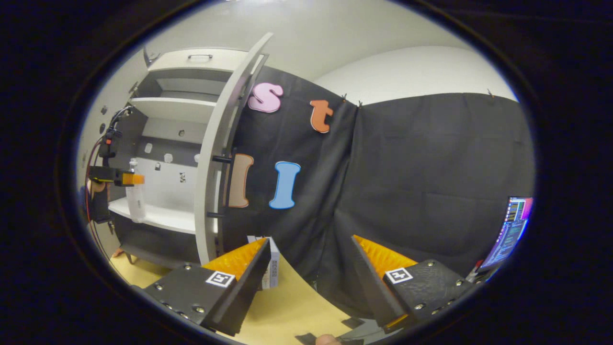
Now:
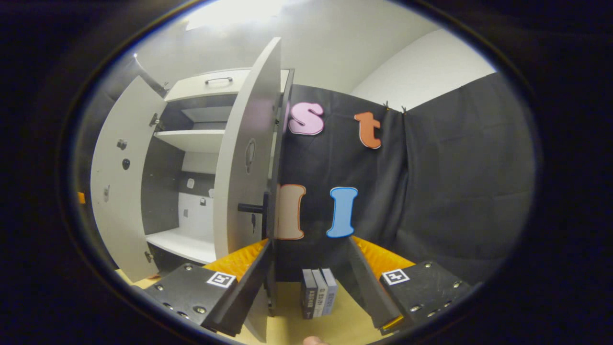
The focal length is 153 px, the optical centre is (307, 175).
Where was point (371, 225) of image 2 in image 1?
[311, 201]
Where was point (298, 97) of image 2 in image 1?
[264, 77]
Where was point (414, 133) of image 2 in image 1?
[363, 125]
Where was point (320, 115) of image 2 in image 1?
[279, 96]
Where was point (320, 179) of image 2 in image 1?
[268, 152]
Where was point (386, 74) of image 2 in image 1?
[356, 69]
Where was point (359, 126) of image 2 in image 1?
[312, 111]
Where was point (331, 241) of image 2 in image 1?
[273, 211]
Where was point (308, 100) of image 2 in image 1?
[271, 81]
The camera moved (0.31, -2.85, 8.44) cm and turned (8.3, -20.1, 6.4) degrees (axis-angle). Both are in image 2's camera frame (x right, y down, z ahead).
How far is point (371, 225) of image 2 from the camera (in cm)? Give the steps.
Same point in image 1: (311, 201)
Lens distortion: too large to triangulate
Estimated depth ≈ 79.7 cm
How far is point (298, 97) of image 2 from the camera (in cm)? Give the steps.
Same point in image 1: (264, 77)
Lens distortion: too large to triangulate
Estimated depth ≈ 80.7 cm
